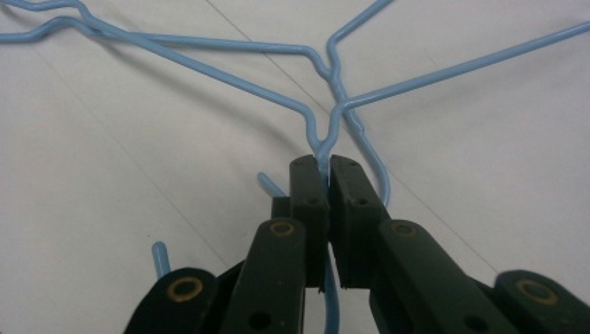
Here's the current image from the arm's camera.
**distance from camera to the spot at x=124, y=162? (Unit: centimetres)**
Approx. 16.4 cm.

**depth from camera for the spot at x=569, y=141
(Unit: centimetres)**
Approx. 15.1 cm.

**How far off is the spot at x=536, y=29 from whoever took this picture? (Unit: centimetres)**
Approx. 15.9 cm.

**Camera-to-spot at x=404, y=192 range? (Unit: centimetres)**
Approx. 15.2 cm.

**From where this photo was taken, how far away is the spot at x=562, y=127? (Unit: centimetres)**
Approx. 15.2 cm.

